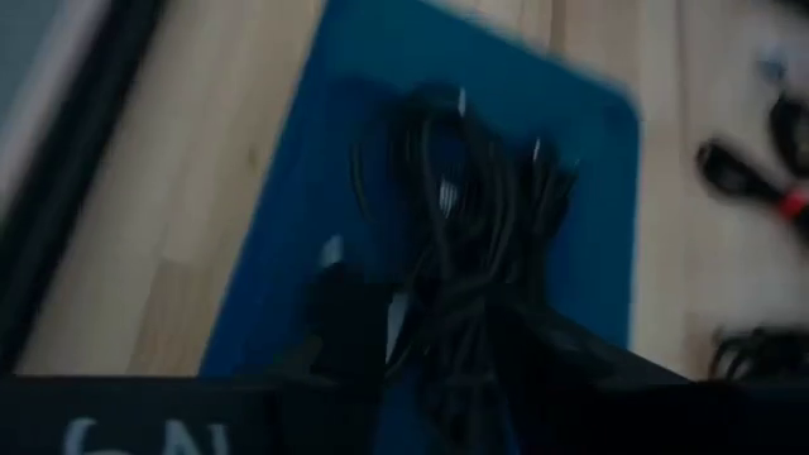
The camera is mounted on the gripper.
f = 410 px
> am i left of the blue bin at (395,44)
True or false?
False.
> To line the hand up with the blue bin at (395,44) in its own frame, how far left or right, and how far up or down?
1.8 centimeters left / 7.7 centimeters up.
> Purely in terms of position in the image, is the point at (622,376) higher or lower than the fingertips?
Lower.
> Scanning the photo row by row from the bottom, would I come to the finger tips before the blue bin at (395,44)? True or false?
True.
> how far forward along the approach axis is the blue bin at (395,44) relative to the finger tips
16.6 centimeters.
